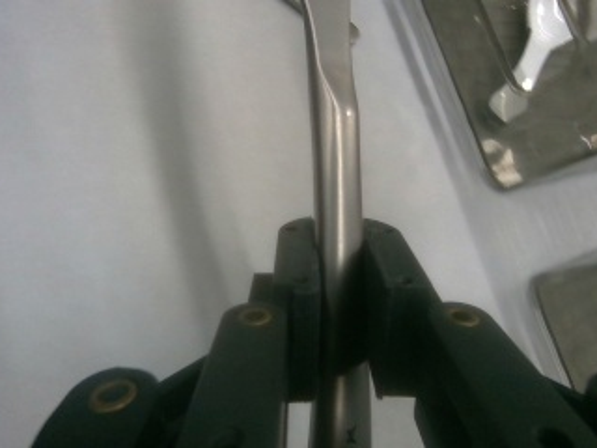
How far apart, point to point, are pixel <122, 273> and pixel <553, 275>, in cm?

The estimated distance from pixel <553, 275> to pixel <122, 273> is 18.8 cm.

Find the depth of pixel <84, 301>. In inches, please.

The z-distance from the camera to pixel <84, 301> is 4.7 in.

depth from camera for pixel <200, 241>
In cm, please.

In this image, the depth of pixel <200, 241> is roughly 13.9 cm.

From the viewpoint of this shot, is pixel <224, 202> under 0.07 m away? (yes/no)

no

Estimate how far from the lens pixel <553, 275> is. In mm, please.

In this image, the depth of pixel <553, 275> is roughly 191 mm.

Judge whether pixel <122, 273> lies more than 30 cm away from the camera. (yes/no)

no

